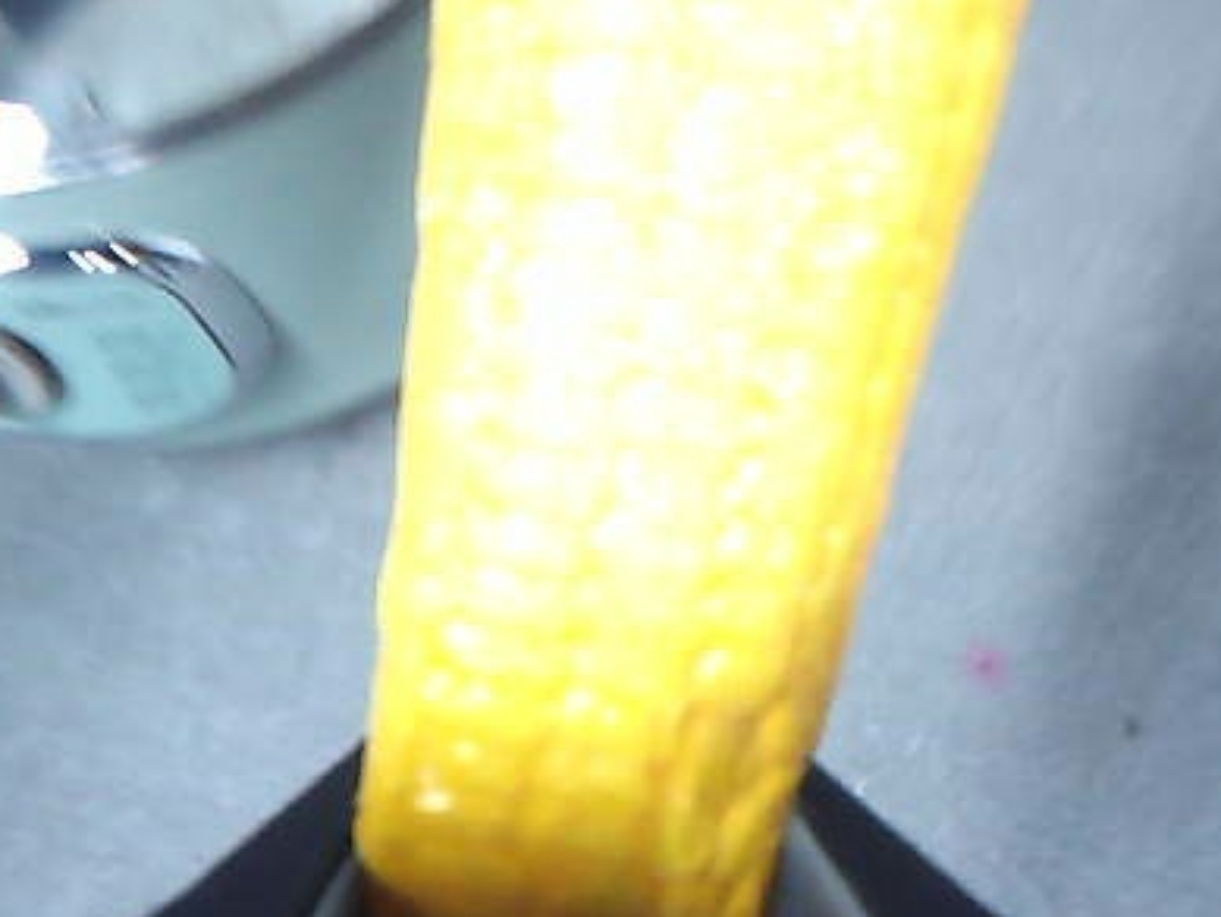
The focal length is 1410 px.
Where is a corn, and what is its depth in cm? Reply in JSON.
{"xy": [660, 438], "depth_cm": 10.5}
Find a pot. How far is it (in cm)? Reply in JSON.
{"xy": [92, 215], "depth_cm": 27.6}
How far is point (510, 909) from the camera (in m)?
0.119
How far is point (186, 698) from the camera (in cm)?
36.8
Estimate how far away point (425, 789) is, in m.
0.117
